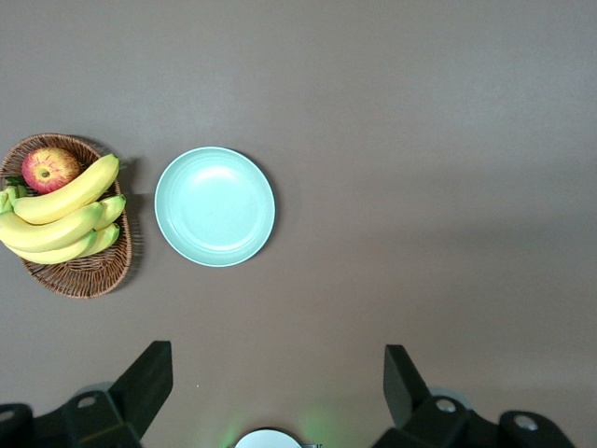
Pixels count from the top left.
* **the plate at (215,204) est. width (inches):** 7.8
